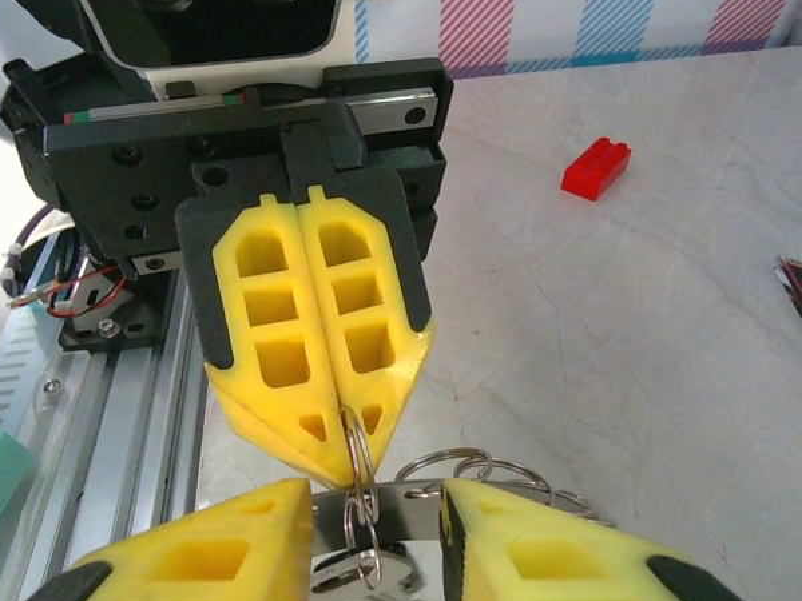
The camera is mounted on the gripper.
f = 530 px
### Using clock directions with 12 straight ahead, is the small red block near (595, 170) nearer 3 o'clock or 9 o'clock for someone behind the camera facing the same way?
3 o'clock

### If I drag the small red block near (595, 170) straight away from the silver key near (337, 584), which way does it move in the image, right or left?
Right

